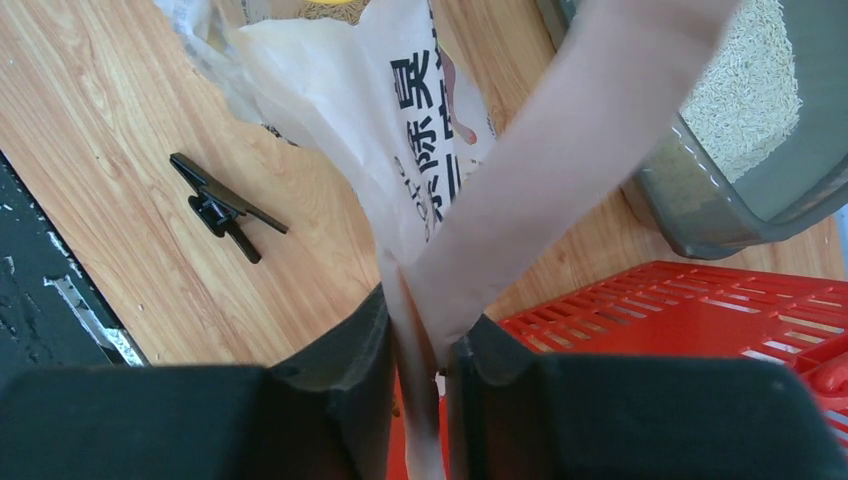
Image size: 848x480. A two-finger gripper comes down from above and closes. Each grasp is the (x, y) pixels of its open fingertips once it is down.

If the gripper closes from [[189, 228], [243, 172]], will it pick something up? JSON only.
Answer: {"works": true}

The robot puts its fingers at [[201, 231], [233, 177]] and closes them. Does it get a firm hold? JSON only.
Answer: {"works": true}

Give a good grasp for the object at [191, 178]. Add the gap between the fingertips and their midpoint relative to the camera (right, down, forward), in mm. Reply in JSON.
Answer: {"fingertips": [[201, 230], [243, 183]], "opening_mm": 49, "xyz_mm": [-154, -24, 333]}

